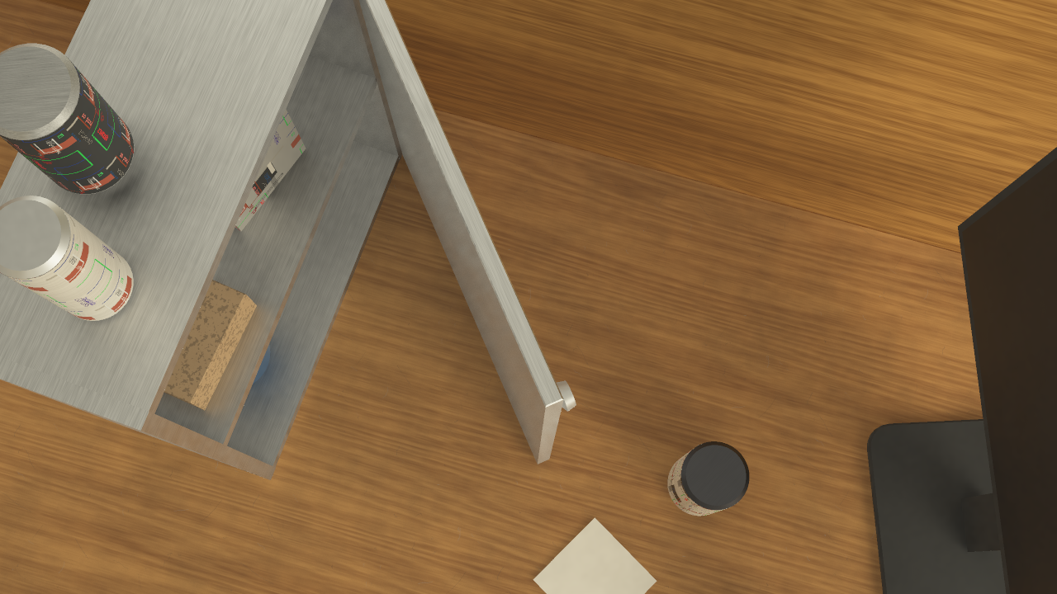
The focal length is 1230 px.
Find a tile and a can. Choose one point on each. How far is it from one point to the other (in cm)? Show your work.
Tile: at (594, 567), depth ≈ 127.5 cm
Can: at (708, 478), depth ≈ 117.7 cm
Difference across the image ≈ 14.9 cm
Depth difference = 127.5 - 117.7 = 9.8 cm
Total distance = √(difference across the image² + depth difference²) = √(14.9² + 9.8²) = 17.8 cm
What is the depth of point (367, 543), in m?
1.282
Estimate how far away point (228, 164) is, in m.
0.898
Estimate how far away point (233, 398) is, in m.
1.080
